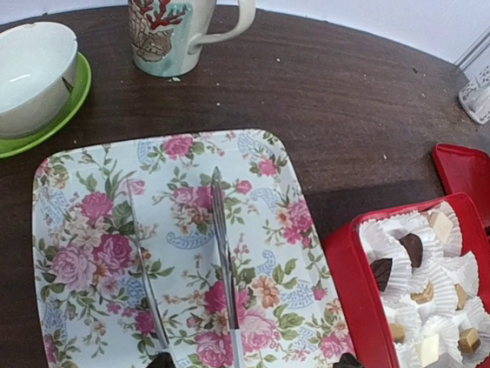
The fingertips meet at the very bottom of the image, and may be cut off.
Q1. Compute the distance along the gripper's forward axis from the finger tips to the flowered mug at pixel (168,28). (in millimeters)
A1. 198mm.

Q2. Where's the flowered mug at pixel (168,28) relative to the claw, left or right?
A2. Left.

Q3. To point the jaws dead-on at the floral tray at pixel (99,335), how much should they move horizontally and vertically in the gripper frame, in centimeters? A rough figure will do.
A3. Left: 10cm / down: 6cm.

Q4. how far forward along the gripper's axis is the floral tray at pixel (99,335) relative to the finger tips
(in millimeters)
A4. 56mm.

